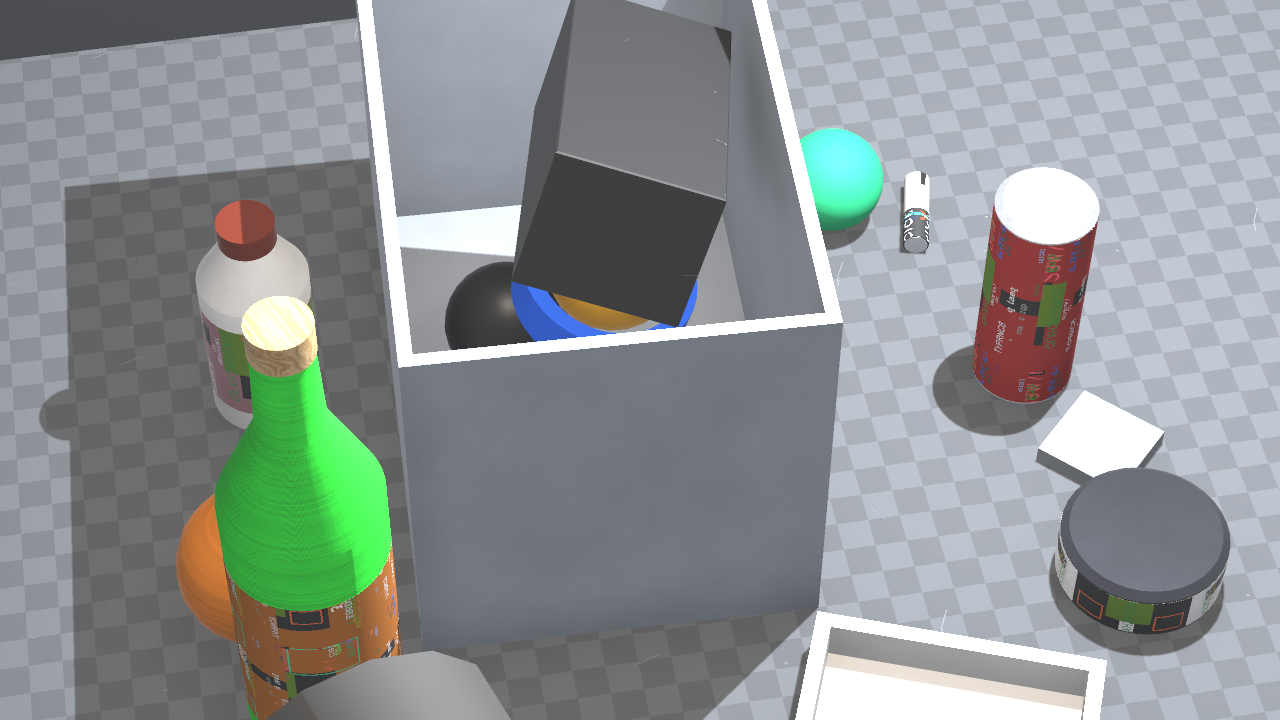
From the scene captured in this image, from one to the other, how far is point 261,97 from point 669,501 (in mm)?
451

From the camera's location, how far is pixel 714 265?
1.670 metres

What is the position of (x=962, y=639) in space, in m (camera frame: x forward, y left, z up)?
(1.481, -0.158, -0.137)

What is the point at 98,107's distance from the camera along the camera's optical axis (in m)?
1.751

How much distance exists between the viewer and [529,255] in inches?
55.95

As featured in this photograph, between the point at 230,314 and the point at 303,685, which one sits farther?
the point at 230,314

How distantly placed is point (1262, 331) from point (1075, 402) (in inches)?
4.85

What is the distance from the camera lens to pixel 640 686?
1493 mm

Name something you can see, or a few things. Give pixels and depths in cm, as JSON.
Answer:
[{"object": "box", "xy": [626, 159], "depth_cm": 140.1}, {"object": "bottle", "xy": [301, 523], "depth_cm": 130.2}]

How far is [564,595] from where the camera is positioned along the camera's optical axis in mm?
1487

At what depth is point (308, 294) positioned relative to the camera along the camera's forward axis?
154.8cm

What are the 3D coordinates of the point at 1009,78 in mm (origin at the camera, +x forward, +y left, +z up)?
(1770, -216, 165)

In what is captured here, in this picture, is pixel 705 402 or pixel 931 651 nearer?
pixel 705 402

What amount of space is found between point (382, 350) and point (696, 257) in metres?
0.275

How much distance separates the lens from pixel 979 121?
174.7cm

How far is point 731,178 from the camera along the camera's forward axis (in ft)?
5.382

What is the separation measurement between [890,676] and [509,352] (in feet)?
0.935

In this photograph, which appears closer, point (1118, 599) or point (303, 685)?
point (303, 685)
